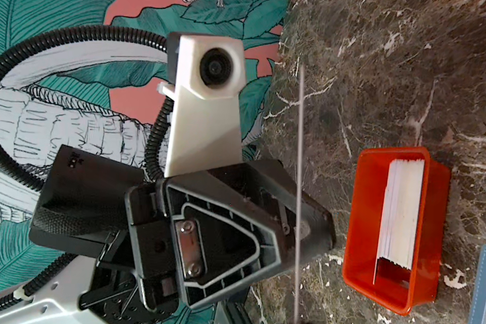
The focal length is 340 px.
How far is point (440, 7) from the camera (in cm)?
35.9
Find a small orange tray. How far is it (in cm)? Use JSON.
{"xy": [398, 291], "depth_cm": 31.0}
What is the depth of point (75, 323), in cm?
28.2
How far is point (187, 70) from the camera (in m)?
0.186
